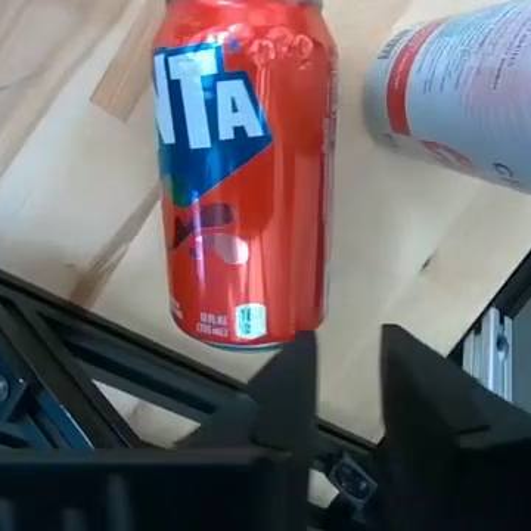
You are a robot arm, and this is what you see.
left or right of the jaws: the can at (244,50)
Answer:
Left.
Along the gripper frame's vertical axis, how far is the can at (244,50) from where the gripper points? A rough figure will do.
Answer:
Up 68mm.
Give the along-axis distance from the fingertip plane to the can at (244,50). A rough figure will do.
Answer:
Approx. 53mm.
